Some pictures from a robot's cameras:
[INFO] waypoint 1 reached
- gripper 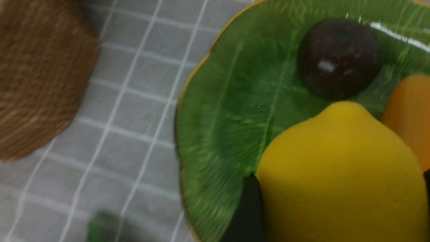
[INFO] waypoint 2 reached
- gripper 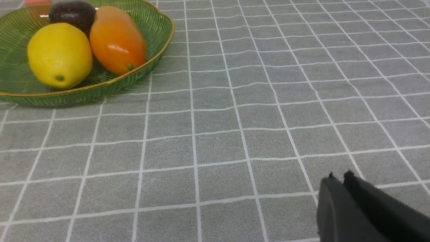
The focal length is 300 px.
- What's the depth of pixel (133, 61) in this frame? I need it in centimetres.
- 34.9 centimeters
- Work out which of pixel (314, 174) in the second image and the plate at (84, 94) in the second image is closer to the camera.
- Pixel (314, 174) in the second image
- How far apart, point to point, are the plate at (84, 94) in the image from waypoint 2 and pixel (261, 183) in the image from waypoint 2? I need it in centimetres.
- 19.9 centimeters
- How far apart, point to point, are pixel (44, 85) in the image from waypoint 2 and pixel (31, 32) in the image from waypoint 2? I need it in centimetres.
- 11.7 centimeters
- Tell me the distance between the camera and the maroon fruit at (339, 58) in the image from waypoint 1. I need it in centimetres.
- 23.0 centimeters
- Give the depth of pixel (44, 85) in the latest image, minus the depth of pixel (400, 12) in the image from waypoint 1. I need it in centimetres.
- 11.8 centimeters
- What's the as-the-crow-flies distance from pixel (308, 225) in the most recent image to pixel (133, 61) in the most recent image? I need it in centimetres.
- 25.3 centimeters
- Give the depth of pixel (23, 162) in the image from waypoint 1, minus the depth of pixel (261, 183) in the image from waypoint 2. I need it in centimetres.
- 3.9 centimeters
